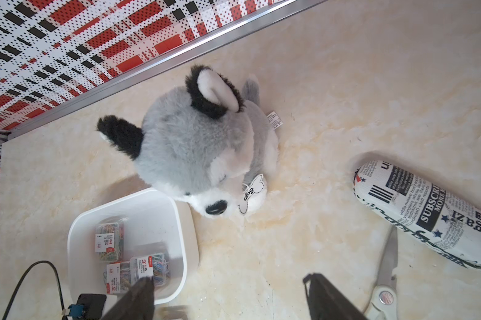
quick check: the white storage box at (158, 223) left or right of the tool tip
left
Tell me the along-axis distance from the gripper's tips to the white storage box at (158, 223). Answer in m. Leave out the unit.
0.26
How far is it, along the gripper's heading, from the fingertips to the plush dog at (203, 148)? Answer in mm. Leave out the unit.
86
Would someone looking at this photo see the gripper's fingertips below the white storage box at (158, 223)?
yes
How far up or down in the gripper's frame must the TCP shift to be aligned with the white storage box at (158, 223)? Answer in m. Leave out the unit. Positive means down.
0.17
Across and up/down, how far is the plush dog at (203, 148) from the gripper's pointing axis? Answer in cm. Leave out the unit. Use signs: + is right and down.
[-2, -4]
